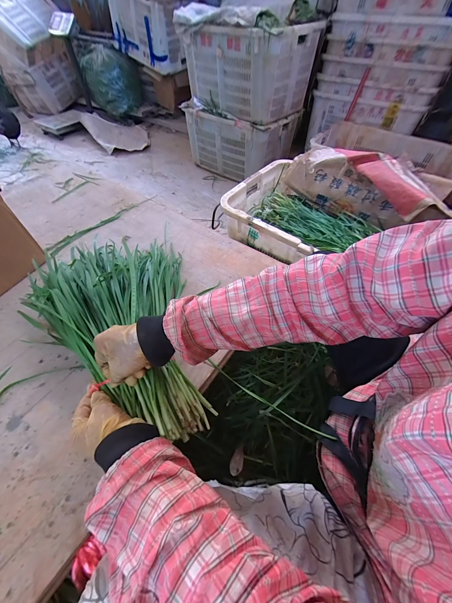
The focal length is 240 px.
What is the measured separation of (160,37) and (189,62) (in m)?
0.712

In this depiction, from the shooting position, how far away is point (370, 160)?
0.841m

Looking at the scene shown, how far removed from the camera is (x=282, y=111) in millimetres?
1245

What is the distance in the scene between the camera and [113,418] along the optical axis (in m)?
0.291

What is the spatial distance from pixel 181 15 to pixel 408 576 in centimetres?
182.5

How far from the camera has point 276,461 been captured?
554 millimetres

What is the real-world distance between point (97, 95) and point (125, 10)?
1.942ft

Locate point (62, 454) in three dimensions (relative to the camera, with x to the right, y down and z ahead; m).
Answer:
(-0.243, 0.227, 0.355)

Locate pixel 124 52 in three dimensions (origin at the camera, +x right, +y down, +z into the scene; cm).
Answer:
(-81.0, -198.9, 190.3)

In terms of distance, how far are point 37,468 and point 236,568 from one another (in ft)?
1.060

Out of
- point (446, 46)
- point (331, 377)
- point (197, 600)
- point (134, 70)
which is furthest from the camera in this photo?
point (134, 70)

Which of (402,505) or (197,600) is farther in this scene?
(402,505)

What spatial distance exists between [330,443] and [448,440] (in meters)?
0.284

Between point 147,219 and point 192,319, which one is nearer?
point 192,319

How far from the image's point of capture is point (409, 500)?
0.668 ft

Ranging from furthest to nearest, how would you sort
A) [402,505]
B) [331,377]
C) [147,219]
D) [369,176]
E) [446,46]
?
[446,46] → [369,176] → [147,219] → [331,377] → [402,505]

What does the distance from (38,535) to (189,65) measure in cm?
186.1

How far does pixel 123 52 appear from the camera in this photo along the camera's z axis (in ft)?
6.262

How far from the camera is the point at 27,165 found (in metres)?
1.655

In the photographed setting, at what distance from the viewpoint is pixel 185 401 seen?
1.168 ft

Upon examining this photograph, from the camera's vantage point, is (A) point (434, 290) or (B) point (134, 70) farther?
(B) point (134, 70)

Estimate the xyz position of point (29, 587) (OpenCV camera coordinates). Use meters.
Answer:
(-0.228, 0.333, 0.277)

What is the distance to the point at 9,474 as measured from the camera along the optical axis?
1.114ft
